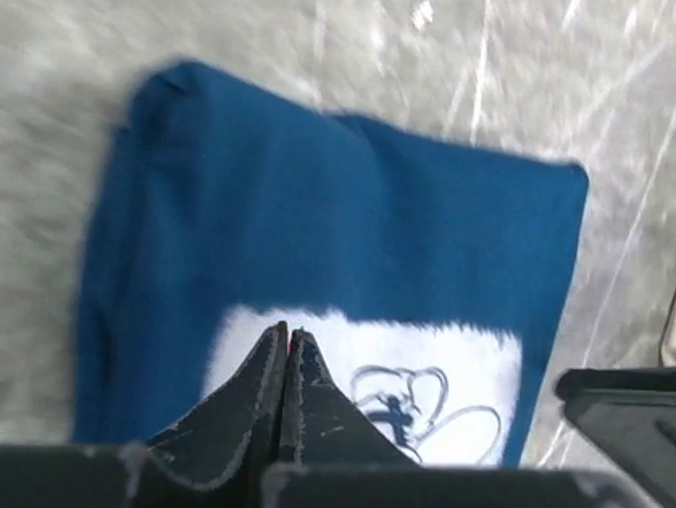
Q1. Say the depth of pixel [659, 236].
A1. about 458 millimeters

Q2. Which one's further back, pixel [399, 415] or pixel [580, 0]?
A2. pixel [580, 0]

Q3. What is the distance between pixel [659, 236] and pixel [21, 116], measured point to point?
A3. about 425 millimeters

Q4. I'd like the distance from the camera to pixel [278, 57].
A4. about 238 millimeters

